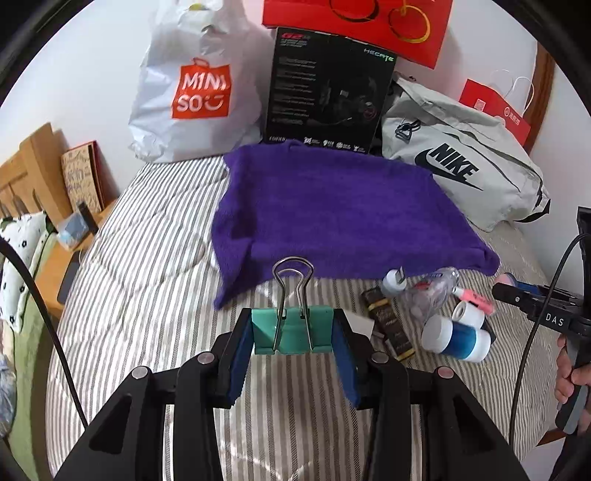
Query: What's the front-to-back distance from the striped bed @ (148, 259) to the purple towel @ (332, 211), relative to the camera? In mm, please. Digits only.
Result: 72
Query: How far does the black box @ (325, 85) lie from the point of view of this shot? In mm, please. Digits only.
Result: 304
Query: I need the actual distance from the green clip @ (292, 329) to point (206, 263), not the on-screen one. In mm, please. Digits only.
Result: 143
